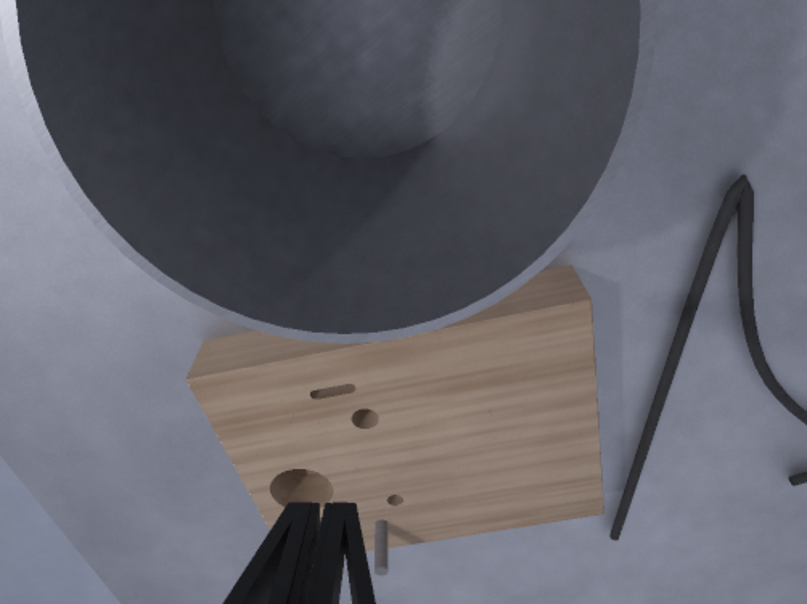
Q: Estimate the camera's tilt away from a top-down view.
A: Approximately 33 degrees
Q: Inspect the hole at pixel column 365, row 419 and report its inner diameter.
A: Approximately 1.0 centimeters
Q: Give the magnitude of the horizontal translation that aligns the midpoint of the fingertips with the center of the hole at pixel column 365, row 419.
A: Approximately 7.9 centimeters
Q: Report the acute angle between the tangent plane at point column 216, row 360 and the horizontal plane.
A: Approximately 90 degrees
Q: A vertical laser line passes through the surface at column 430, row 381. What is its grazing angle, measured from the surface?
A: Approximately 90 degrees
